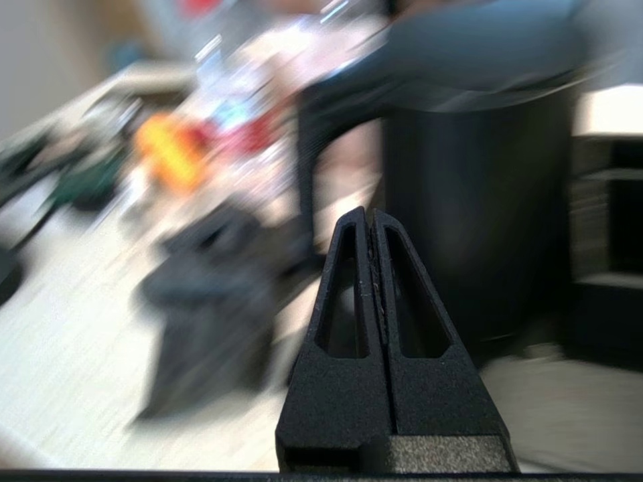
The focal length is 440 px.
What's the distance to point (262, 333) from the camera position? A rough figure will do.
=> Roughly 13 inches from the viewpoint.
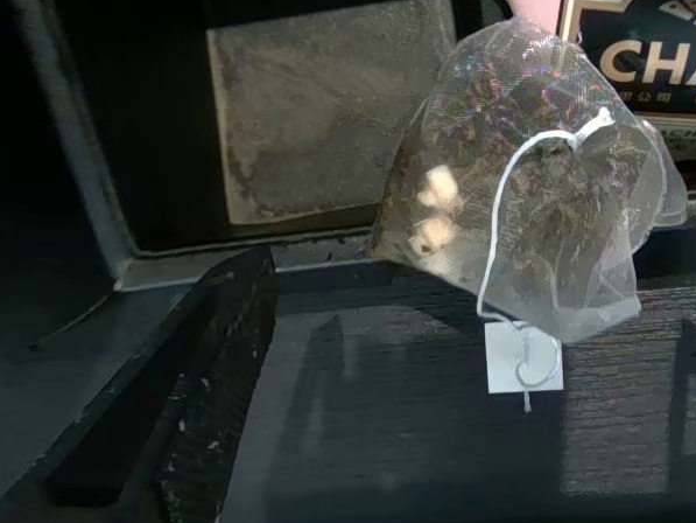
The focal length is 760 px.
What's the distance to point (420, 180) from the camera position? A rough figure will do.
=> Roughly 5 inches from the viewpoint.
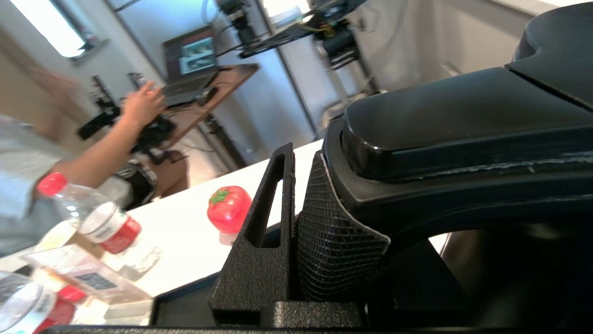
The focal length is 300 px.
What's the distance to point (183, 16) from the camera position? A rough figure will do.
=> Roughly 56 inches from the viewpoint.
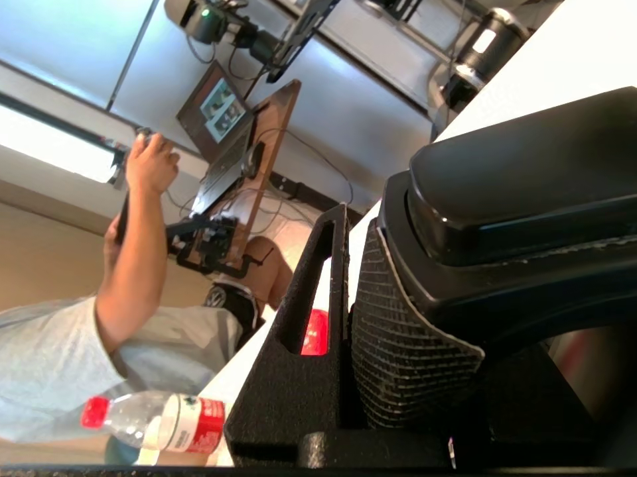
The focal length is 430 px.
What's the distance to point (501, 41) from the camera position? A rough figure will do.
=> Roughly 40 inches from the viewpoint.
